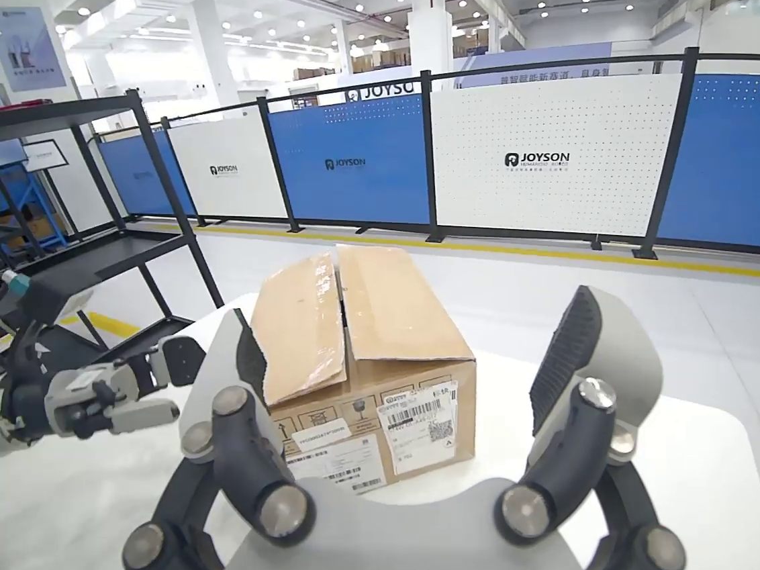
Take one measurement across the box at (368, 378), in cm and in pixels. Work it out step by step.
Real span ≈ 31.2 cm
Edges: (329, 254), (401, 478)
Apparent span = √((401 - 329)² + (478 - 254)²) = 235 px
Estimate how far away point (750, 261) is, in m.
1.891
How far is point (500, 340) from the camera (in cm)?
150.3
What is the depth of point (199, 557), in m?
0.065
